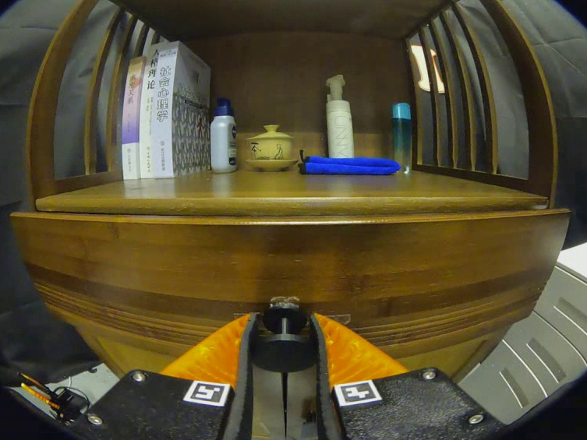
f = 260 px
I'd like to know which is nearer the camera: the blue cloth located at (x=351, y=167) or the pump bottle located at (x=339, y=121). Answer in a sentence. In this photo, of the blue cloth located at (x=351, y=167) and the pump bottle located at (x=339, y=121), the one closer to the camera is the blue cloth.
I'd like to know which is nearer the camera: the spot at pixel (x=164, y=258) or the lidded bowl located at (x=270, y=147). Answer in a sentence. In this photo, of the spot at pixel (x=164, y=258) and the lidded bowl located at (x=270, y=147), the one closer to the camera is the spot at pixel (x=164, y=258).
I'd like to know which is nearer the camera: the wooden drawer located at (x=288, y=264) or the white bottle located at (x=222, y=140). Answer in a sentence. In this photo, of the wooden drawer located at (x=288, y=264) and the white bottle located at (x=222, y=140), the one closer to the camera is the wooden drawer.
